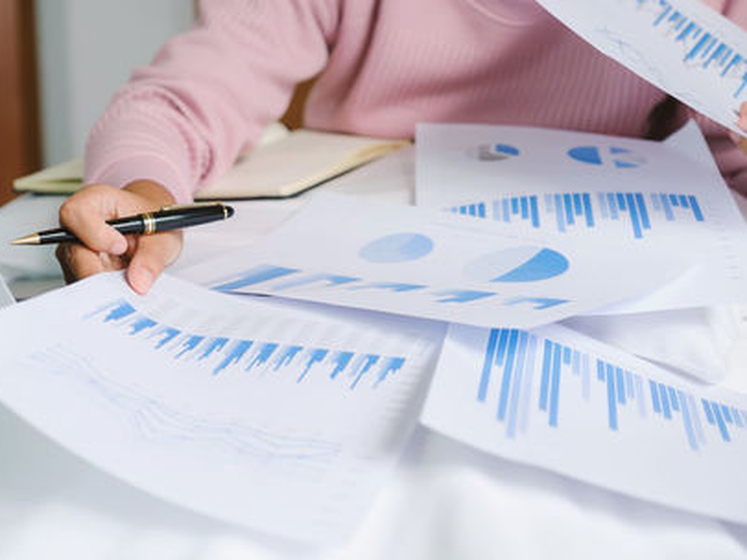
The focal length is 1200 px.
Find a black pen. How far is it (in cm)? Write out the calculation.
Pixel: (142, 223)
Opposite edges: (11, 244), (233, 209)
Size in pixels = √((233 - 11)² + (244 - 209)²) = 225 px
Real size ≈ 15.2 cm
Distance = focal length × real size / size in pixels = 1200 × 15.2 / 225 = 81.1 cm
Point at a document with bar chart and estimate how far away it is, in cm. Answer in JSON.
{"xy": [209, 396], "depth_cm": 61.3}
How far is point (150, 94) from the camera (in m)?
1.10
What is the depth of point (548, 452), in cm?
57.0
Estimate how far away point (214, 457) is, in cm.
56.3
